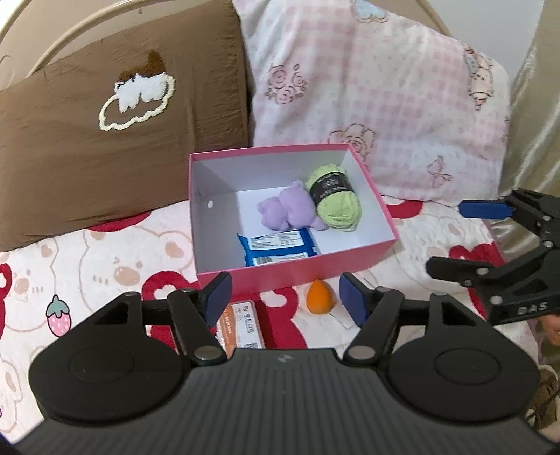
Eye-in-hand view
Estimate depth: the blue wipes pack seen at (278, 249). around 41.1 cm
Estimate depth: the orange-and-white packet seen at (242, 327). around 32.7 cm
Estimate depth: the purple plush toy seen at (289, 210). around 44.5 cm
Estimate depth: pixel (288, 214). around 44.5 cm
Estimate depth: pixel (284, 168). around 46.9 cm
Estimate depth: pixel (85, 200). around 37.2 cm
